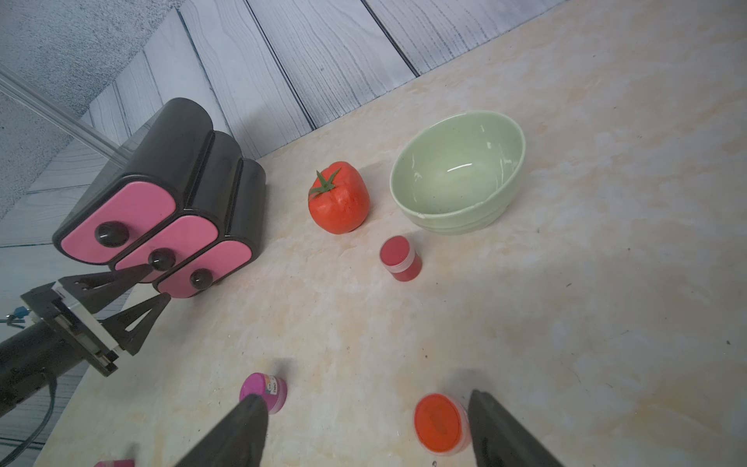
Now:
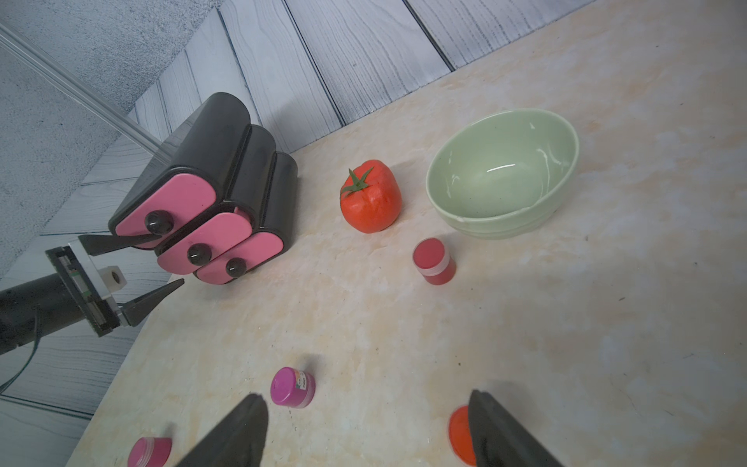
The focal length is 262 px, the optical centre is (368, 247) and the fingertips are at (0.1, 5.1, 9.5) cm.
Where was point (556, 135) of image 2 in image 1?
[506, 135]
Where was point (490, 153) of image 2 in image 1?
[449, 154]
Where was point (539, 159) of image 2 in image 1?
[493, 158]
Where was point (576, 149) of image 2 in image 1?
[523, 148]
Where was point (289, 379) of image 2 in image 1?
[258, 385]
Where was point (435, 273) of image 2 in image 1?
[401, 269]
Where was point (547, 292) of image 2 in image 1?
[505, 282]
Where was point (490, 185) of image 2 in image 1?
[451, 184]
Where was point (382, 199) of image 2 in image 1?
[349, 199]
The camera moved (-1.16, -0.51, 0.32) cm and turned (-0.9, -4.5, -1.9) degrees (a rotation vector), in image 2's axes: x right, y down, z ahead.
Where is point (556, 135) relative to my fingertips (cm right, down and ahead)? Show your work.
In image 1: (506, 135)
Lens distortion: small, but non-square pixels can throw off triangulation
Depth by eye ~ 20.4 cm
Right of the camera ~ 14.7 cm
Down from the camera ~ -8.2 cm
Offset = (right, down, depth) - fingertips = (14.7, -8.2, 20.4) - (0.1, 5.1, 9.5) = (14.6, -13.3, 10.9) cm
Between the fingers? no
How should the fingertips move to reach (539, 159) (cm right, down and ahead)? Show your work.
In image 1: (493, 158)
Lens distortion: small
With the camera's turn undone = (493, 158) rotated by (0.9, 4.5, 1.9) degrees = (523, 154)
Shift in x = 523 - 539 = -16 px
Pixels from centre = 523 - 368 = 155 px
Depth = (focal length * move right - pixels from centre * move ahead) / shift = (262 * (-1.16) - 155 * 0.32) / (-16) = (-303.92 - 49.6) / (-16) = -353.52 / (-16) = 22.1 cm
Right of the camera ~ 14.4 cm
Down from the camera ~ -7.0 cm
Offset = (right, down, depth) - fingertips = (14.4, -7.0, 22.1) - (0.1, 5.1, 9.5) = (14.3, -12.1, 12.6) cm
Between the fingers? no
